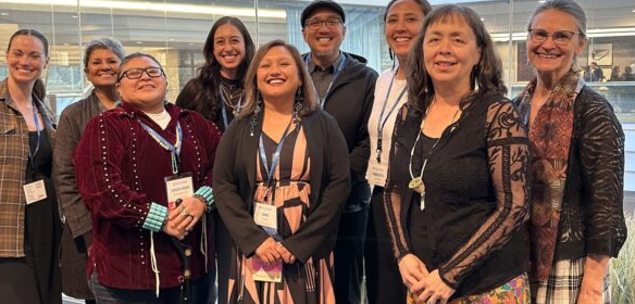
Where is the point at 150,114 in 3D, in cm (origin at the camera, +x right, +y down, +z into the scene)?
(-64, -14, 217)

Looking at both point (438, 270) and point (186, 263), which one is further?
point (186, 263)

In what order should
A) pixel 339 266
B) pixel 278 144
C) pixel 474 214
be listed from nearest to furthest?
pixel 474 214 < pixel 278 144 < pixel 339 266

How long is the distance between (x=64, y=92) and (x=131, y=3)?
2.95 ft

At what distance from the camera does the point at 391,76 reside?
232cm

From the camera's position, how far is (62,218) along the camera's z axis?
255 centimetres

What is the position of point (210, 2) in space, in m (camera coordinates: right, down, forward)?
(-0.78, -1.09, 4.16)

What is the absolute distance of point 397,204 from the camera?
180cm

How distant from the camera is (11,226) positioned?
96.7 inches

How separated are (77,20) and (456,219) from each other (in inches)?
152

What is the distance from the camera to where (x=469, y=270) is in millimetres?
1610

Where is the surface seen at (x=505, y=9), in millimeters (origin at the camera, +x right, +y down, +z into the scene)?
(952, -727, 2928)

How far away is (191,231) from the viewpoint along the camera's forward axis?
2.18m

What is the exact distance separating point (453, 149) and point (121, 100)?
4.54 feet

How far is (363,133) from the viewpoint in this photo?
2.43m

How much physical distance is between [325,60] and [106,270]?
1.25m

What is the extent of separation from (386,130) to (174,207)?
0.85 meters

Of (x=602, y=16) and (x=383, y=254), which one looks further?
(x=602, y=16)

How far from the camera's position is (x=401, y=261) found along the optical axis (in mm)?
1758

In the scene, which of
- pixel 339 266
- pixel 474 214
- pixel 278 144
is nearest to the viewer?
pixel 474 214

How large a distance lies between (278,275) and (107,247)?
0.65m

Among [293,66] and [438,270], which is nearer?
[438,270]

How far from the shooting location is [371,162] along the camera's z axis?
2.24 m
